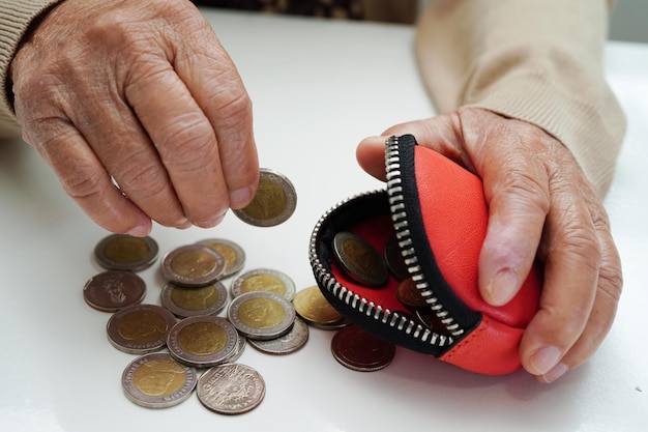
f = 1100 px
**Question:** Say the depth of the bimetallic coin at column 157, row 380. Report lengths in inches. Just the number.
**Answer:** 14.9

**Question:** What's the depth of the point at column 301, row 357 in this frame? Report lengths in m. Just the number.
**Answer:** 0.397

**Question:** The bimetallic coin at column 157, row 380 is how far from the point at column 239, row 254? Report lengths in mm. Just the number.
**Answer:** 83

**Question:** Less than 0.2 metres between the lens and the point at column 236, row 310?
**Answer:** No.

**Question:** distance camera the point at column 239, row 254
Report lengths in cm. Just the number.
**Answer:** 44.7

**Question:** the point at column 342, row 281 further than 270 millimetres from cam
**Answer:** Yes.

